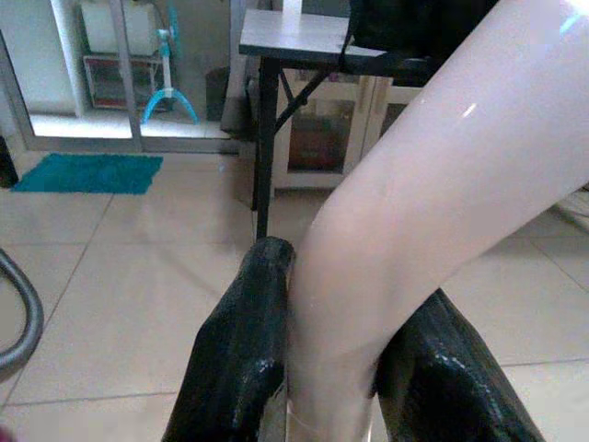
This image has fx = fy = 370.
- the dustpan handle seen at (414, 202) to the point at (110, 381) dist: 0.911 meters
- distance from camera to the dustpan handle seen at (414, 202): 0.055 meters
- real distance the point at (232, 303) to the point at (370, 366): 0.028 meters
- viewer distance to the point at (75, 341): 0.855 meters
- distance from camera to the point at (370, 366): 0.068 meters
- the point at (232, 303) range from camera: 0.061 meters
